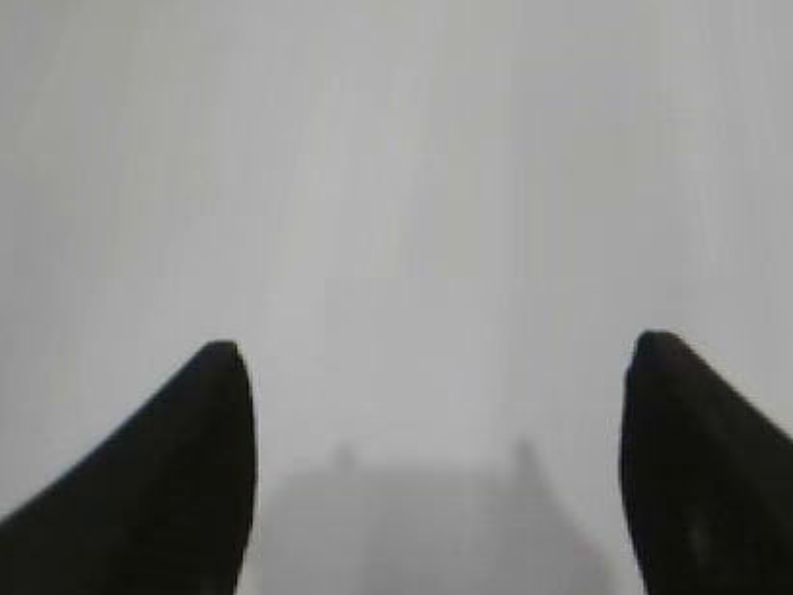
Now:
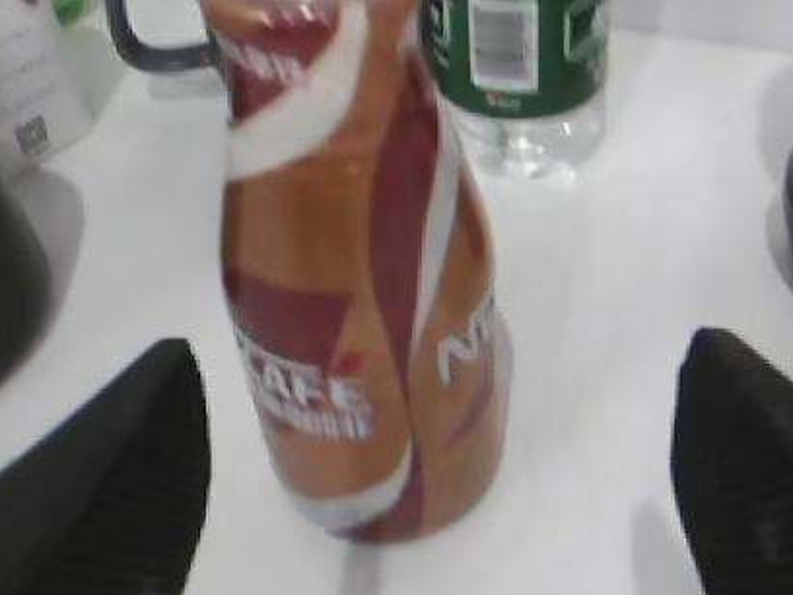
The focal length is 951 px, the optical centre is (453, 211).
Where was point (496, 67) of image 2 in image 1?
out of view
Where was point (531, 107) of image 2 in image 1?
out of view
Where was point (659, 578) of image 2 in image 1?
out of view
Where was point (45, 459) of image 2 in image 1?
on the gripper
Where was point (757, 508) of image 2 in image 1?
on the gripper
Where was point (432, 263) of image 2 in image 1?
out of view
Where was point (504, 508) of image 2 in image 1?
out of view
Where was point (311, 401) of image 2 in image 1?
out of view
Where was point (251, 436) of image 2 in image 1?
out of view
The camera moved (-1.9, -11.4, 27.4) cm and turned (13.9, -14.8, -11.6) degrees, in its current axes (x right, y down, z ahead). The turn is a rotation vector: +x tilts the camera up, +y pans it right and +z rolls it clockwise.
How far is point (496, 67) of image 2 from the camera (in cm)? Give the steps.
Match in image 1: out of view, so can't triangulate
Depth by eye ~ 28.9 cm
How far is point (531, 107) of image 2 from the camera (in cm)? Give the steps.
Match in image 1: out of view, so can't triangulate
Depth by eye ~ 29.9 cm
